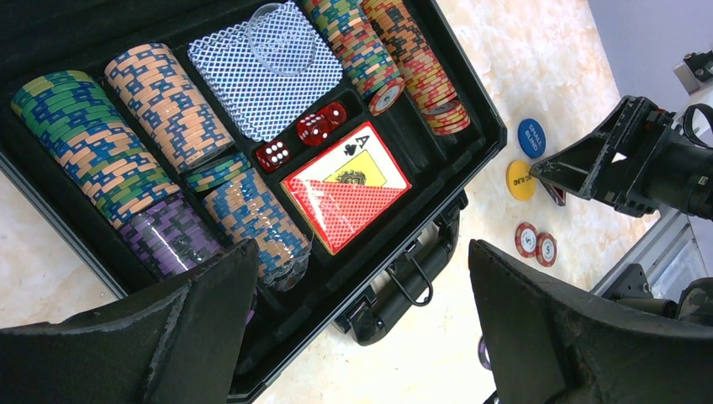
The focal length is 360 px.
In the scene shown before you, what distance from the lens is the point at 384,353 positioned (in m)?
0.304

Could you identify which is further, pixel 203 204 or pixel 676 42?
pixel 676 42

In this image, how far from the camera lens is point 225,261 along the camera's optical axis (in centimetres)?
11.6

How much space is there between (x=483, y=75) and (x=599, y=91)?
25.5 cm

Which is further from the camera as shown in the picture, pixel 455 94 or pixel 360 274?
pixel 455 94

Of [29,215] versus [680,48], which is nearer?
[29,215]

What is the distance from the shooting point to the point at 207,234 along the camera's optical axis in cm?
21.1

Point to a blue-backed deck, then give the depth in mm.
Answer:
[265,71], 253 mm

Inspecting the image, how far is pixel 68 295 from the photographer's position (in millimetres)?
207

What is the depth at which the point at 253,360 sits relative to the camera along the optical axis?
0.215 meters

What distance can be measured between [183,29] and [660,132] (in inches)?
15.44

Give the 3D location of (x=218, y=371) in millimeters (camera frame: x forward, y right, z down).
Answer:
(107, -43, 51)

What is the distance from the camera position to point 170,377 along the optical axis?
81mm

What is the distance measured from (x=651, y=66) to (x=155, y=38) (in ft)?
2.314

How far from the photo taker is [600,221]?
49.7 cm

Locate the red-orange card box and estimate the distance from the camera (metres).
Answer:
(348,198), 0.274 metres

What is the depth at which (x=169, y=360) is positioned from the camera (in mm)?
81

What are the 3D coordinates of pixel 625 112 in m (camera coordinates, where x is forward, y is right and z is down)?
(0.328, 0.239, -0.082)

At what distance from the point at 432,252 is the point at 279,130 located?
16.6 cm
